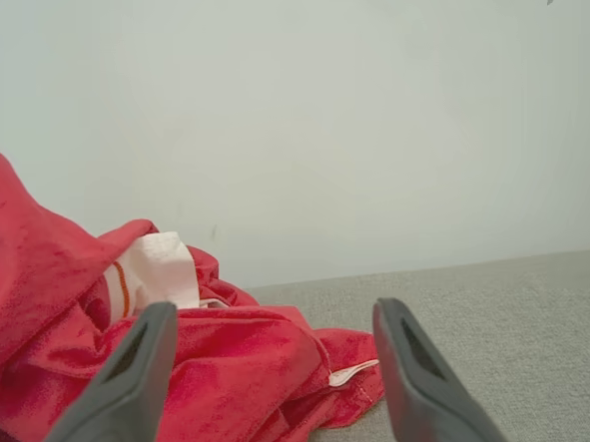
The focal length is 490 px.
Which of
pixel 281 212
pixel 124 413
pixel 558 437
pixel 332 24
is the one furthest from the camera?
pixel 281 212

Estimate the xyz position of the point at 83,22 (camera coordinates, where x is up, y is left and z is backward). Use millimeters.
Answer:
(201, 216, -531)

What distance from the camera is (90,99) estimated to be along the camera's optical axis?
553 millimetres

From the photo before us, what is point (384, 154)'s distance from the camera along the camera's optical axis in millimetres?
560

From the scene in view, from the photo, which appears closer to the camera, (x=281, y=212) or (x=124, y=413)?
(x=124, y=413)

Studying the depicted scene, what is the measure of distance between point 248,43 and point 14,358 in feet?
1.43

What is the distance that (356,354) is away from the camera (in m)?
0.27

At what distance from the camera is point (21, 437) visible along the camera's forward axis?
6.43 inches

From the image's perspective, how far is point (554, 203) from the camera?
56.8 cm

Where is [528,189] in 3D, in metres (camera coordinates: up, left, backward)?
(0.035, -0.266, -0.564)

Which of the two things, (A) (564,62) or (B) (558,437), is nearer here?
(B) (558,437)

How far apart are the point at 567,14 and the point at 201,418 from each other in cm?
53.3

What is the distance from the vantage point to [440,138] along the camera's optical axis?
55.3 cm

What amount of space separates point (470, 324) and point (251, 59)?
0.36 meters

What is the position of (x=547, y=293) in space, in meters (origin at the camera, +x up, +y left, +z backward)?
(-0.053, -0.187, -0.353)

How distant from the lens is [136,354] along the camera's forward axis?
0.306 feet

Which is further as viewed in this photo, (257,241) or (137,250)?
(257,241)

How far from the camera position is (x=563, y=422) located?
0.23 meters

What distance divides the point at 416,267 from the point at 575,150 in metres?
0.21

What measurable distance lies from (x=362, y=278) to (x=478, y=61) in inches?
10.64

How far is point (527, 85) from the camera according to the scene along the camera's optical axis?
53.4 centimetres

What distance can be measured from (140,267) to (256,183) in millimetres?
352

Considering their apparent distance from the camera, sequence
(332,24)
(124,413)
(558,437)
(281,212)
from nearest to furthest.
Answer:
(124,413), (558,437), (332,24), (281,212)
